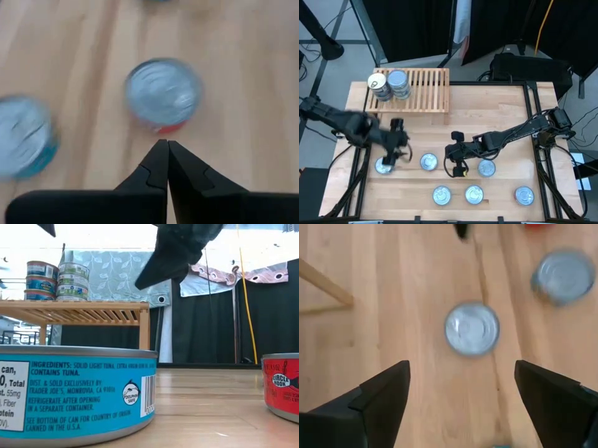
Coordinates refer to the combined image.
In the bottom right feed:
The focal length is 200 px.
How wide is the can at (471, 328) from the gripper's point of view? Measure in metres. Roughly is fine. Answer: The estimated width of the can at (471, 328) is 0.08 m.
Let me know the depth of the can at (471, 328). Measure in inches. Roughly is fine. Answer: The z-distance from the camera to the can at (471, 328) is 12 in.
